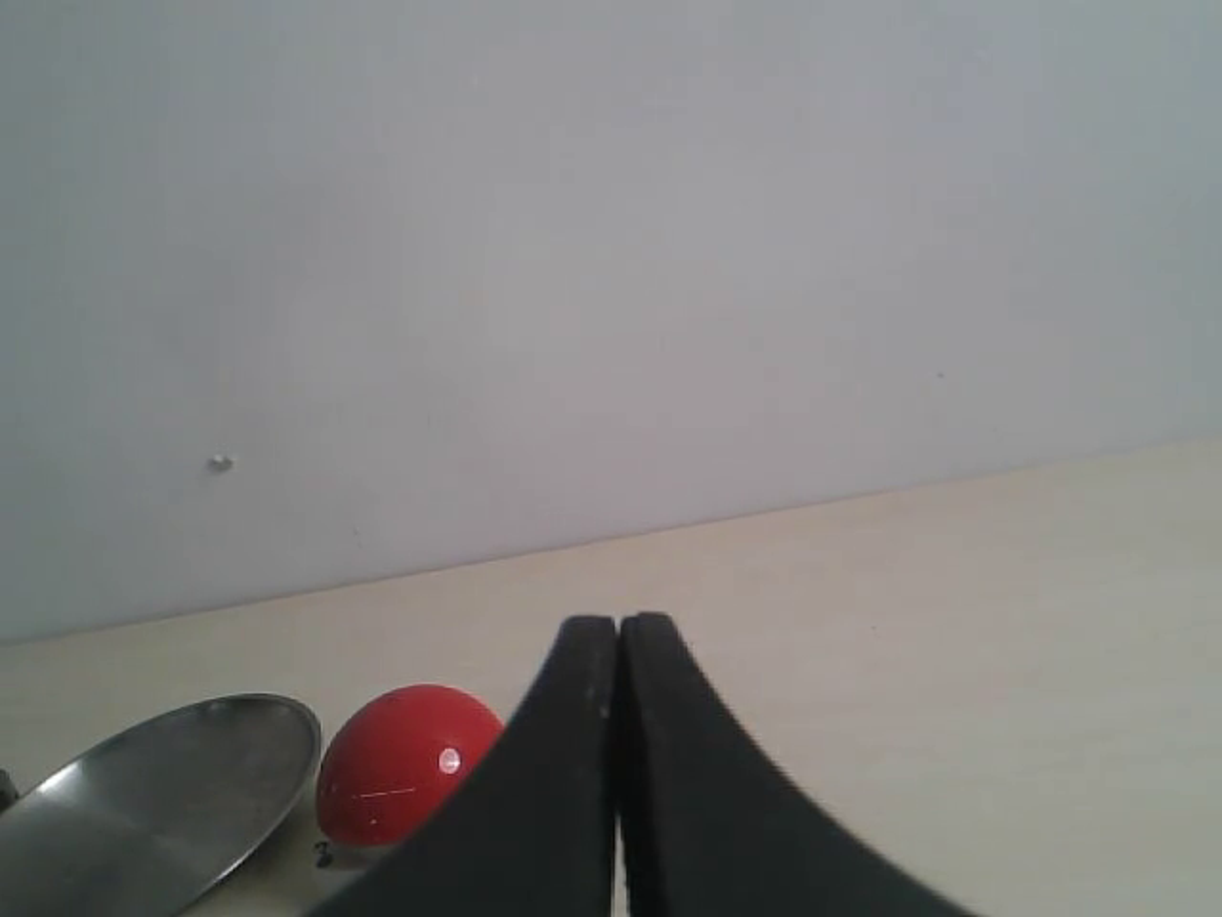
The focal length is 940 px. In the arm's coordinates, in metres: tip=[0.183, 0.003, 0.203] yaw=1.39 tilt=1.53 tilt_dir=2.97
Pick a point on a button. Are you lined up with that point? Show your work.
Button: pixel (405, 765)
Spot straight below the gripper: below the picture
Error right in the picture ≈ -0.136 m
Error up in the picture ≈ 0.224 m
Picture right, in the arm's axes = (cos(yaw), sin(yaw)) = (cos(1.39), sin(1.39)) = (0.180, 0.984)
Picture up, in the arm's axes = (-sin(yaw), cos(yaw)) = (-0.984, 0.180)
Move = error right × picture right + error up × picture up = -0.136 × (0.180, 0.984) + 0.224 × (-0.984, 0.180) = (-0.245, -0.094) m
New position = tip + move = (0.183, 0.003) + (-0.245, -0.094) = (-0.062, -0.091) m
Distance to move = √((-0.245)² + (-0.094)²) = 0.262 m
Lined up (within 0.02 m)? 0.262 ≥ 0.02, so no
